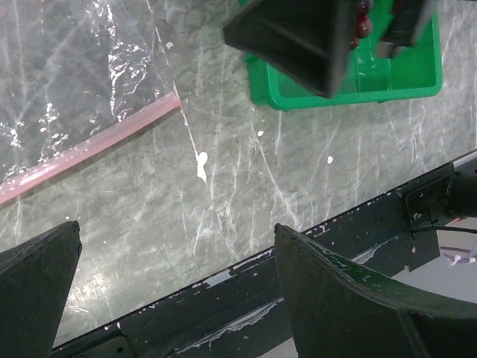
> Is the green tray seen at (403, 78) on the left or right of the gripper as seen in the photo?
right
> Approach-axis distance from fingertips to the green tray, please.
0.317 metres
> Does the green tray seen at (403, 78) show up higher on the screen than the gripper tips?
yes
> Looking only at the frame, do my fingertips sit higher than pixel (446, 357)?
yes
